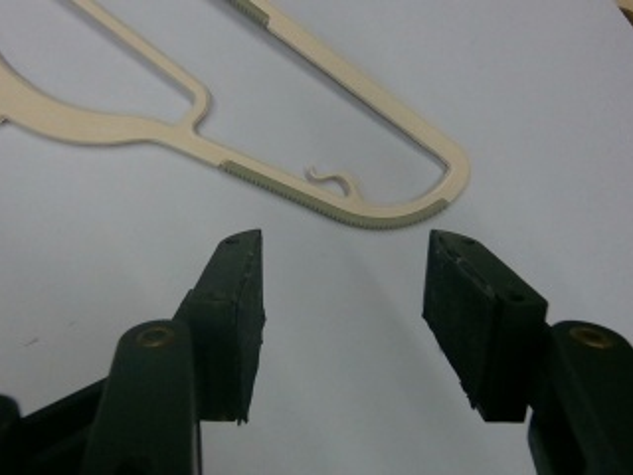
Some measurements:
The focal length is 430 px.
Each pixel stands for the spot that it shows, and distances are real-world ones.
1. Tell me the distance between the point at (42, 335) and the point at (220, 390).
Roughly 16.7 cm.
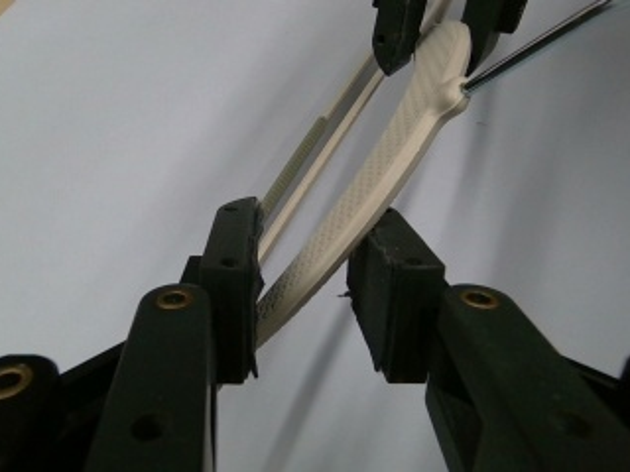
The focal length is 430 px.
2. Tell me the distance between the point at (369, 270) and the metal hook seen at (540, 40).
Roughly 24.1 cm.
